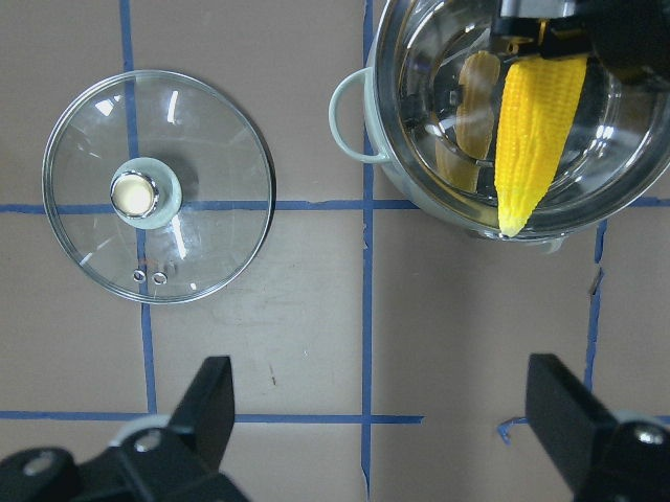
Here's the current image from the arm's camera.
width across the lid at x=159, y=175	0.238 metres
the corn at x=542, y=89 to the lid at x=159, y=175 straight line	0.337 metres
closest to lens, the lid at x=159, y=175 or the corn at x=542, y=89	The corn
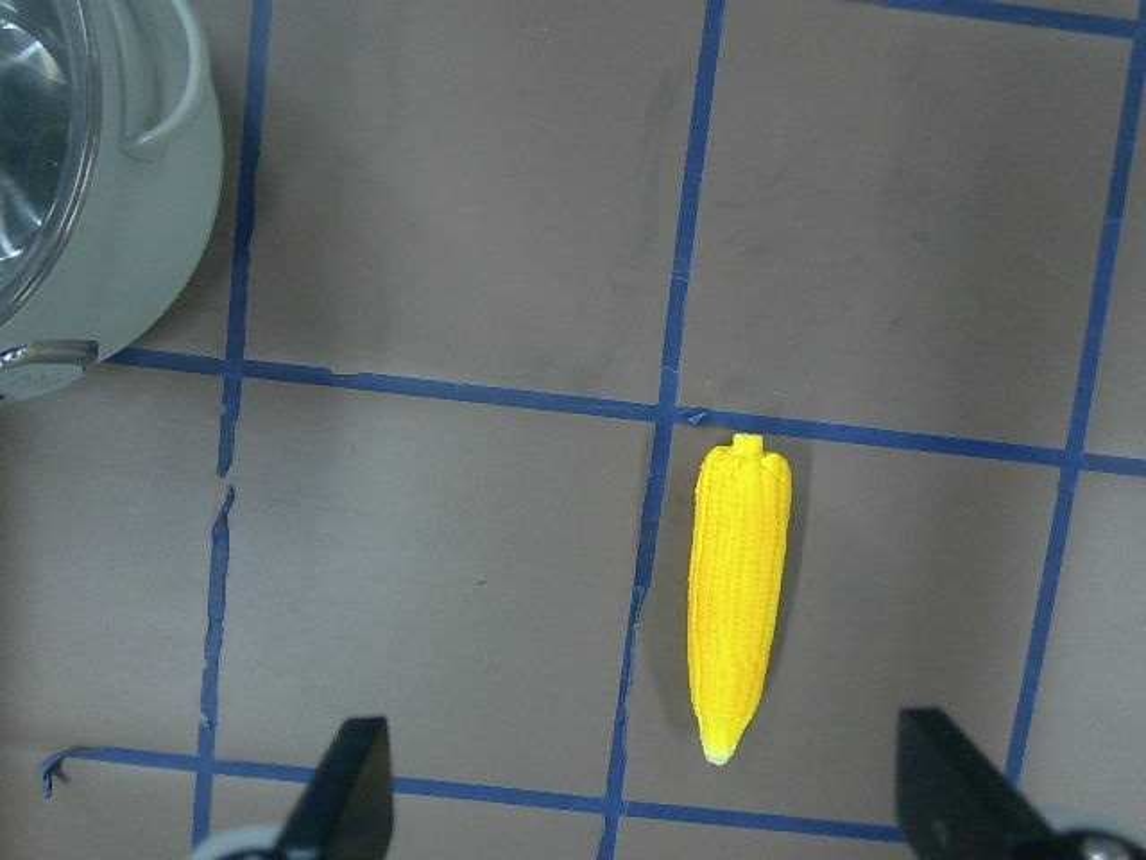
width across the corn at x=745, y=482	0.047 metres
the corn at x=745, y=482 to the lid at x=42, y=147 straight line	0.388 metres
